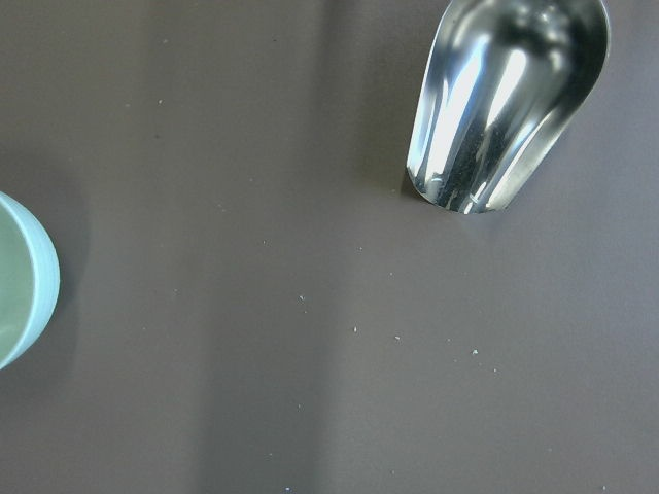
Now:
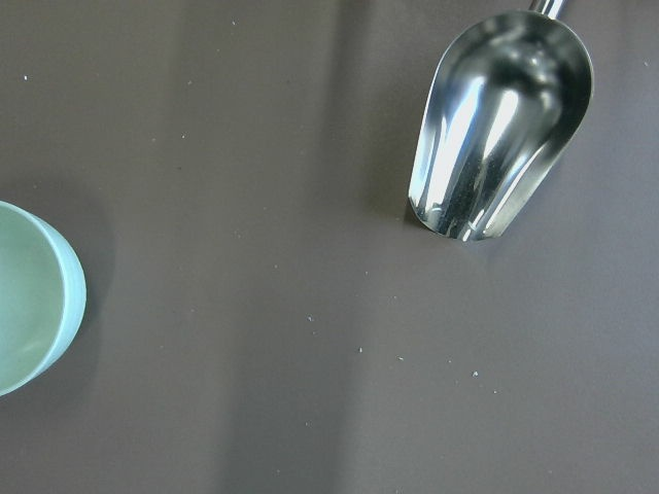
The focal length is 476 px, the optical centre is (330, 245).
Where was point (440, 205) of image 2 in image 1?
[440, 175]
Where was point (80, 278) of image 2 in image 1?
[52, 257]
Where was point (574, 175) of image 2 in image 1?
[581, 142]
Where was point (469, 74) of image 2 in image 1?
[472, 32]
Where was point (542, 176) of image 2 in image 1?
[550, 144]
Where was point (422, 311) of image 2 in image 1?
[420, 288]
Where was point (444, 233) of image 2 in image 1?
[444, 205]
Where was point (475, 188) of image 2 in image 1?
[477, 158]
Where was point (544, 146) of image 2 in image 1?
[553, 111]
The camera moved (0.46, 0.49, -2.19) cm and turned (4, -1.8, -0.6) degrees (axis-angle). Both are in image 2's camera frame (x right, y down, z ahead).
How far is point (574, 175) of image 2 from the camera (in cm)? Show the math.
Same point in image 1: (581, 142)
Lens distortion: small
Corrected for the turn = (581, 142) rotated by (-4, 1.8, 0.6) degrees = (598, 178)
Parallax in x = 598 - 574 = 24 px
Pixels from centre = 598 - 330 = 268 px
Depth = (focal length · move right - pixels from centre · move ahead) / parallax = (476 · 0.46 - 268 · (-2.19)) / 24 = (218.96 - (-586.92)) / 24 = 805.88 / 24 = 33.6 cm
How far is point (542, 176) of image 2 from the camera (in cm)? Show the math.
Same point in image 1: (550, 144)
Lens distortion: small
Corrected for the turn = (550, 144) rotated by (-4, 1.8, 0.6) degrees = (566, 179)
Parallax in x = 566 - 542 = 24 px
Pixels from centre = 566 - 330 = 236 px
Depth = (focal length · move right - pixels from centre · move ahead) / parallax = (476 · 0.46 - 236 · (-2.19)) / 24 = (218.96 - (-516.84)) / 24 = 735.8 / 24 = 30.7 cm
